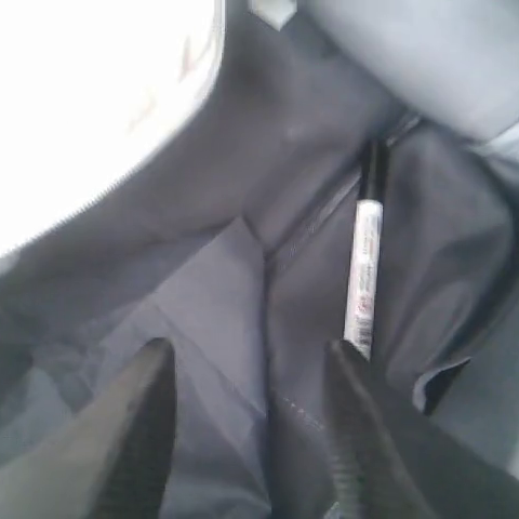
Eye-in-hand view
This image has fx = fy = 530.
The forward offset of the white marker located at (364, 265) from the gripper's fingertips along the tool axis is 132 millimeters.
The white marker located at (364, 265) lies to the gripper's right.
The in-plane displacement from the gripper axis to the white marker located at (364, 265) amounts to 56 millimeters to the right and 31 millimeters down.
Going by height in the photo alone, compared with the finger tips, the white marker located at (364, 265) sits higher.
